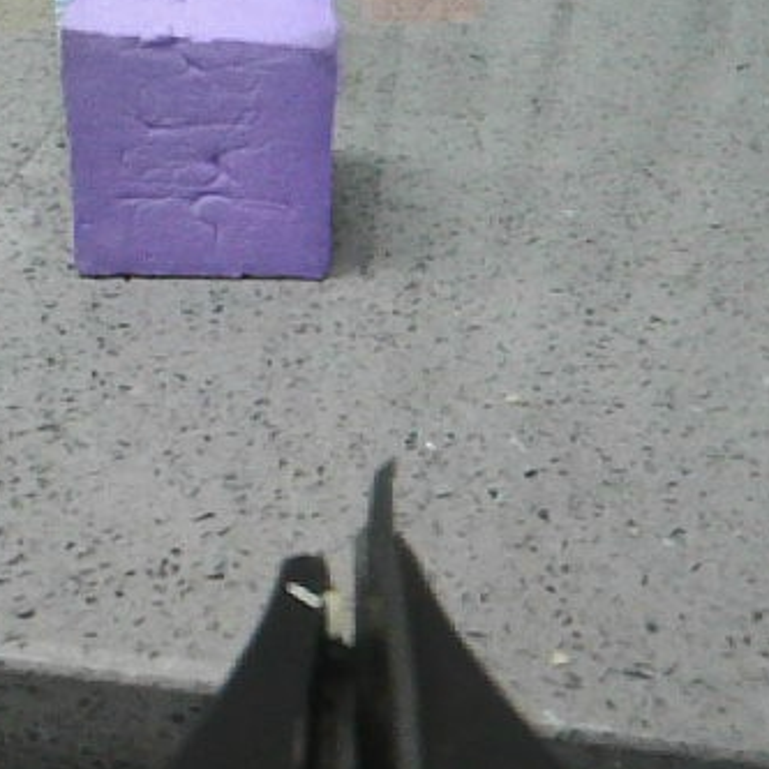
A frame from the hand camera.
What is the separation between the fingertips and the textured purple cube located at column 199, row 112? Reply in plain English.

Straight-line range from the fingertips to the textured purple cube located at column 199, row 112: 15.4 centimeters.

